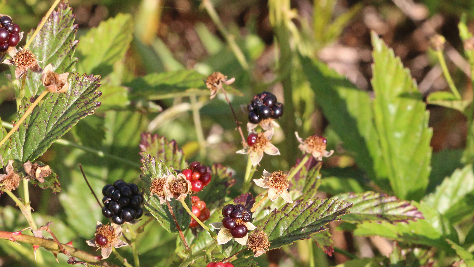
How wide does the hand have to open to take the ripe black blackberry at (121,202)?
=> Something like 1.4 centimetres.
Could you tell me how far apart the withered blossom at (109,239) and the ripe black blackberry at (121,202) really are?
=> Estimated: 1.3 centimetres.
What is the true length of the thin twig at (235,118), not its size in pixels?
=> 2.3 centimetres or so.
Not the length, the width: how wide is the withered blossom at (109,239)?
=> Looks like 1.1 centimetres.
